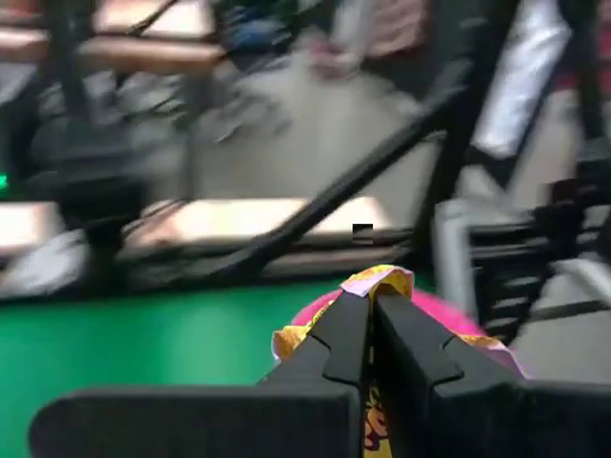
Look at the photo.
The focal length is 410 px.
Estimate how far from the lens the spot at (607, 116) is. Answer in cm. Answer: It's about 51.1 centimetres away.
in the picture how much farther away the spot at (411, 40) is than the spot at (449, 108)
Answer in cm. Answer: The spot at (411, 40) sits 328.0 centimetres further back.
Distance of the spot at (340, 47) from camera < 800 centimetres? (Y/N) Answer: Y
